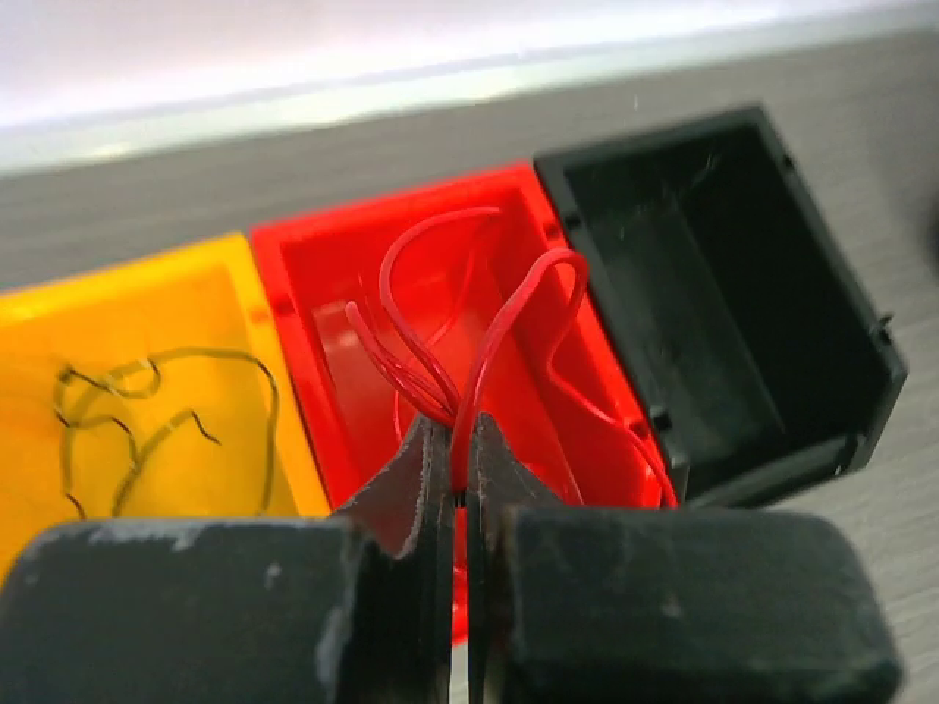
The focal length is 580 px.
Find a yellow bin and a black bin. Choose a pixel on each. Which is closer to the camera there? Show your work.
Yellow bin: at (148, 395), depth ≈ 26.9 cm
Black bin: at (765, 365), depth ≈ 30.7 cm
Comparison: 26.9 < 30.7
Closer to the camera: yellow bin
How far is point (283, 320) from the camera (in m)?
0.21
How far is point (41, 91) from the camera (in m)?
0.30
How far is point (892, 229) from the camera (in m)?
0.35
